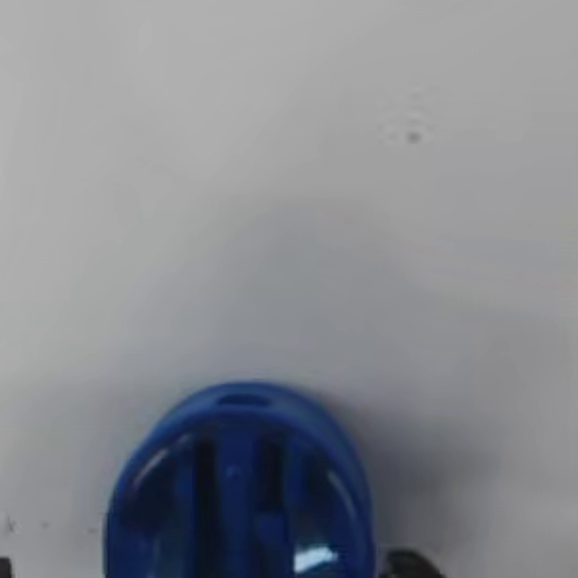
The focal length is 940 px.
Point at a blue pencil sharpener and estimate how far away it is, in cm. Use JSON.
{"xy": [239, 530], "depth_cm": 12.7}
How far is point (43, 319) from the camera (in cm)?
14.3
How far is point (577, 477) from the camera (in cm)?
13.3
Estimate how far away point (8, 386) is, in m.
0.146
